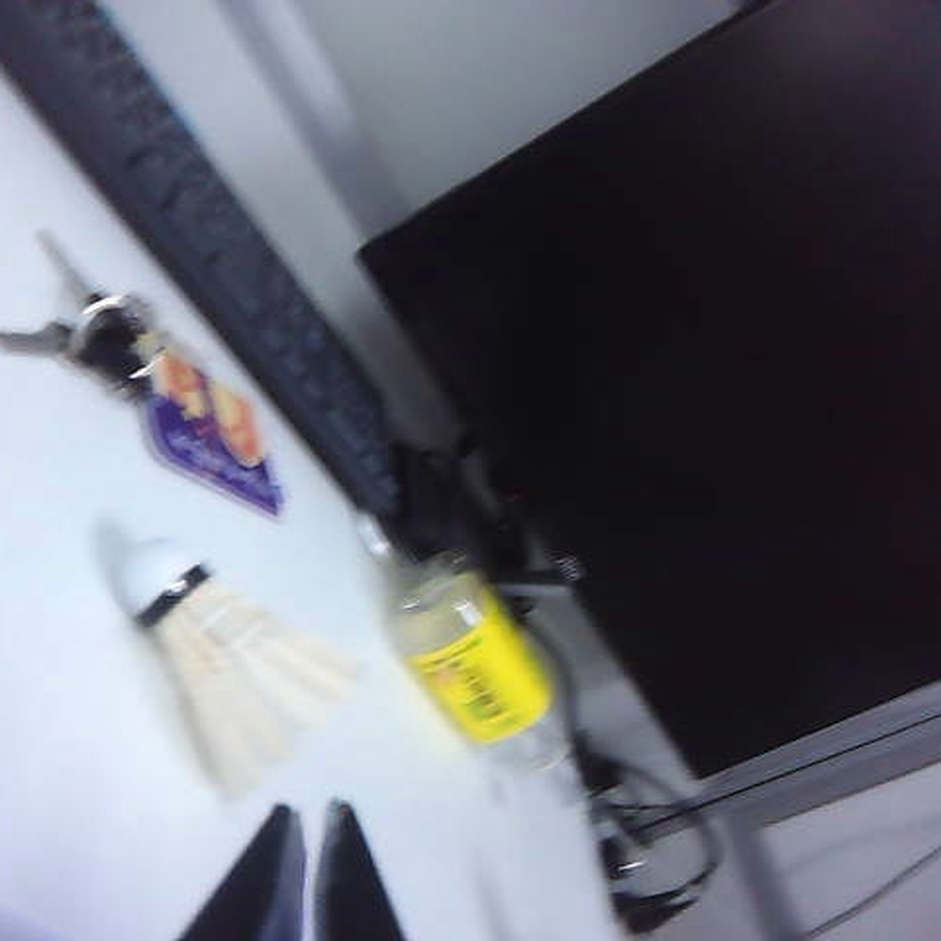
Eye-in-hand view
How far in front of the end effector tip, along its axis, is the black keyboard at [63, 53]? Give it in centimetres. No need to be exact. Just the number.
37
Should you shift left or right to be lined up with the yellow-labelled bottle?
right
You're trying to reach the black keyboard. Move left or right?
left
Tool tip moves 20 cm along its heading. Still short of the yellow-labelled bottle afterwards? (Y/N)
Y
